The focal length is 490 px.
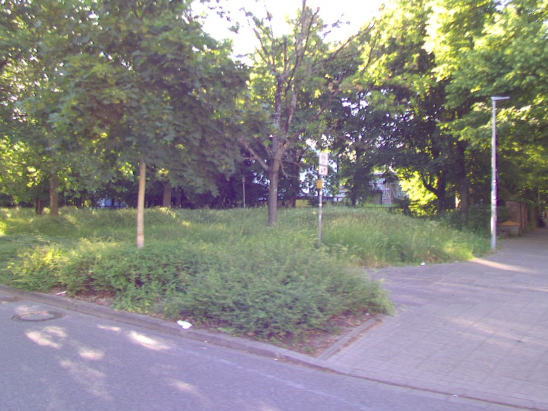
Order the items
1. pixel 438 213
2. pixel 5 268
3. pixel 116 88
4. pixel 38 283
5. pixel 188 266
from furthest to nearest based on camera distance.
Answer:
pixel 438 213, pixel 5 268, pixel 38 283, pixel 188 266, pixel 116 88

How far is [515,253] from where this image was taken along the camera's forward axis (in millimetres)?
14937

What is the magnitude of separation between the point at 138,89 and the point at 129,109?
101cm

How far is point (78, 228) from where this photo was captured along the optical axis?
20956 mm

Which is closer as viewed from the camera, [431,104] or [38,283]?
[38,283]

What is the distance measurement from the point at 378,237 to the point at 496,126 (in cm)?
812

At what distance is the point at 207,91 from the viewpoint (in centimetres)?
874

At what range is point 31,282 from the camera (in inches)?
339

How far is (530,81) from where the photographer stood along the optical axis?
14.8 meters

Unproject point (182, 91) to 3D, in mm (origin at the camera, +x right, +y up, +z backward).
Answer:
(-1671, 2004, -8845)

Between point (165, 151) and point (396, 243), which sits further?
point (396, 243)

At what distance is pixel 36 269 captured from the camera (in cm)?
913

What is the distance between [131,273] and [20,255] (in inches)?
157

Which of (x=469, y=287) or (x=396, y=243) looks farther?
(x=396, y=243)

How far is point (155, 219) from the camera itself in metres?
23.0

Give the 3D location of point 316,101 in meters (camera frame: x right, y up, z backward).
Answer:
(2.58, 6.26, -30.79)

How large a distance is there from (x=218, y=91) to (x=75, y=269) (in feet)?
12.6

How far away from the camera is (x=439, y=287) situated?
8.95m

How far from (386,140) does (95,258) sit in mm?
28406

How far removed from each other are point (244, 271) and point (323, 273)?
3.57ft

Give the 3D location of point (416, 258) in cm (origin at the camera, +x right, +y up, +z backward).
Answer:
(344, -125, -1224)

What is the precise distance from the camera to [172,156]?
357 inches

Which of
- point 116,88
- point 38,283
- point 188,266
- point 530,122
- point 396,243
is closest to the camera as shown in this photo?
point 116,88
